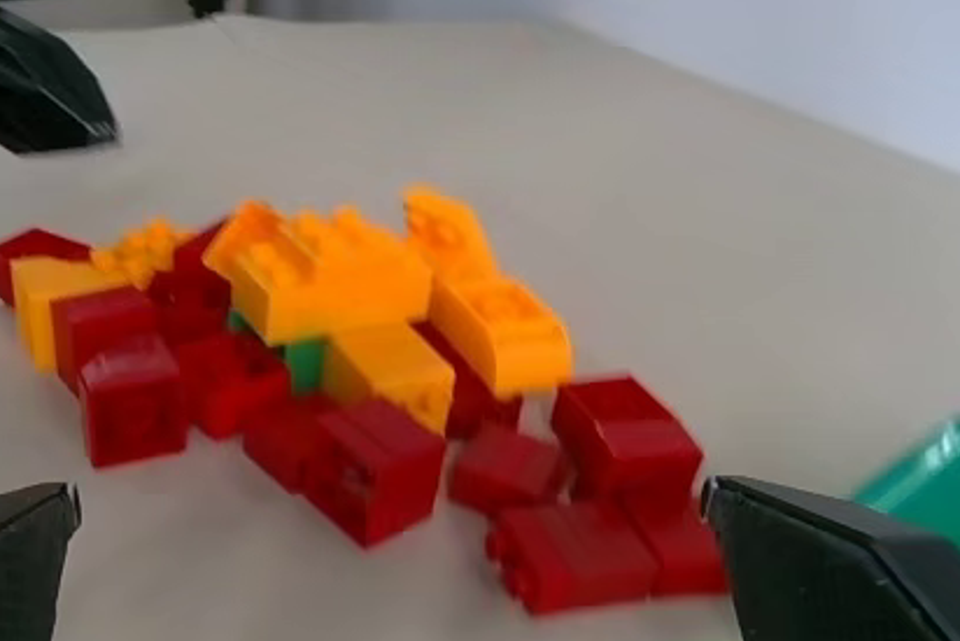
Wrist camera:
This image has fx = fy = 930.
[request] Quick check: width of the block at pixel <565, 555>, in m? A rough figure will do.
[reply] ~0.04 m
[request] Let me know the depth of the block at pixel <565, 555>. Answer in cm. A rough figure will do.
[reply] ~26 cm
